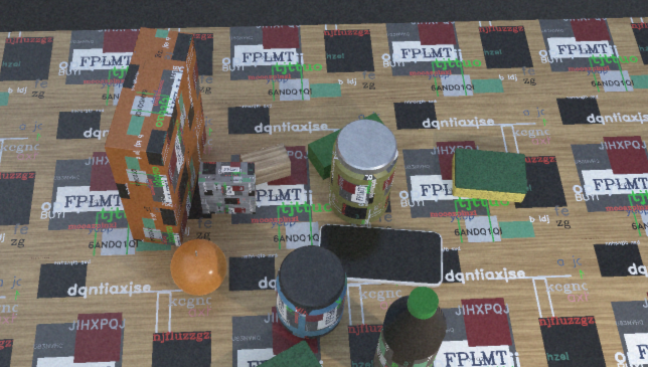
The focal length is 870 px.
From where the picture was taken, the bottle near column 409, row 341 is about 90 cm away.
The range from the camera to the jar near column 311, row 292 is 98 cm.
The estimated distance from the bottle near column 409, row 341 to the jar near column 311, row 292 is 14 cm.
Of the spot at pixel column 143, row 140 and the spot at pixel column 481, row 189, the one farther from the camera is the spot at pixel column 481, row 189.
